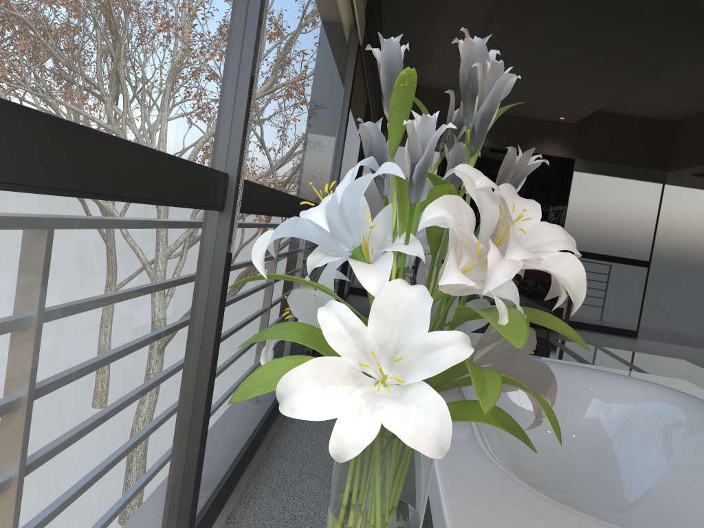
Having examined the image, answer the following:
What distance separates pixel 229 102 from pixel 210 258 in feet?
2.85

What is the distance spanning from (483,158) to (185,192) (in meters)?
3.15

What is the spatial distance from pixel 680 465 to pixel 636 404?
1.13 feet

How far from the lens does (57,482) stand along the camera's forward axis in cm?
162

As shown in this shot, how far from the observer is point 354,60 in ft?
13.2

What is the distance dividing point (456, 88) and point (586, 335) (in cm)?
187

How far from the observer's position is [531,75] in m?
4.02

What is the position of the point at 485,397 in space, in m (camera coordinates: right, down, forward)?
(0.15, 0.16, 0.68)

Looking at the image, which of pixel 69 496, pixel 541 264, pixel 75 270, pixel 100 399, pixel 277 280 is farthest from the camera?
pixel 100 399

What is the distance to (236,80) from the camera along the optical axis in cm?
312

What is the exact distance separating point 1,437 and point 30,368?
1.25ft

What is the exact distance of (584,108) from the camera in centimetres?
401

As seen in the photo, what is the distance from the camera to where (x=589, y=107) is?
13.2 feet

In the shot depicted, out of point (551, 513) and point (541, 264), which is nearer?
point (541, 264)

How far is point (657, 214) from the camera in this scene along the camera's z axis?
13.2 feet

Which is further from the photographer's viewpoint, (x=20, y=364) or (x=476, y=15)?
(x=476, y=15)

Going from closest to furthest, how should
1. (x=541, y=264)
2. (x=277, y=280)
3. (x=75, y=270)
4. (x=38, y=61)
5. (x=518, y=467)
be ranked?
(x=541, y=264) < (x=75, y=270) < (x=518, y=467) < (x=277, y=280) < (x=38, y=61)

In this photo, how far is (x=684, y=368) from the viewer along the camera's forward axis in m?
4.05

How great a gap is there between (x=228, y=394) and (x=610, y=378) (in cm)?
178

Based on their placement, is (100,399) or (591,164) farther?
(100,399)

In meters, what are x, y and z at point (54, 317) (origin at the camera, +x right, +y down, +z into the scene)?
(-1.61, 0.32, 3.30)

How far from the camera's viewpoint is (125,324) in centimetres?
169

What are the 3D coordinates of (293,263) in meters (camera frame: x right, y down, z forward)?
(-0.43, 0.04, 4.53)
